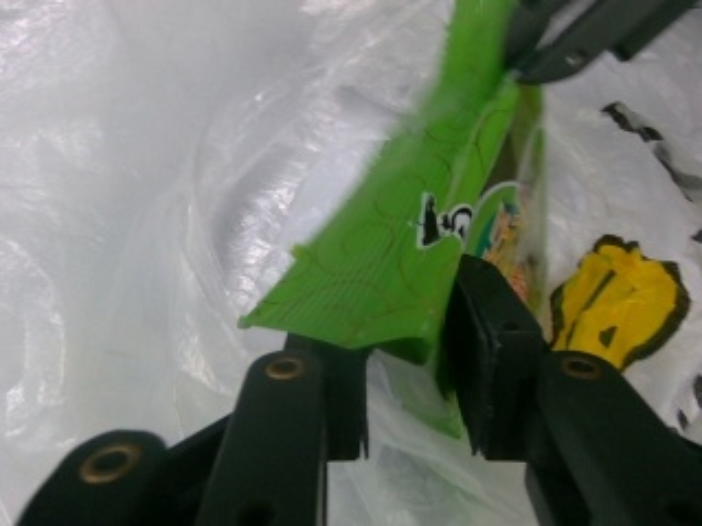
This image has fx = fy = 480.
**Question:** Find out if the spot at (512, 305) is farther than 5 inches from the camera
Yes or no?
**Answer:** no

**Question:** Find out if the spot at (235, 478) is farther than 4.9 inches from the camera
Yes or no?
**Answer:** no

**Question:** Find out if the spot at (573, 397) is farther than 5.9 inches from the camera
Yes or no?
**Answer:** no

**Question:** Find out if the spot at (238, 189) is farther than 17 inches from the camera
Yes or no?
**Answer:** no

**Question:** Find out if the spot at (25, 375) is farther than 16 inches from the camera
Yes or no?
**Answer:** no

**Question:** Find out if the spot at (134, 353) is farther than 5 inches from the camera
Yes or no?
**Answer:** yes

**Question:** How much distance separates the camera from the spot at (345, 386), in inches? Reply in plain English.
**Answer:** 2.9 inches from the camera.

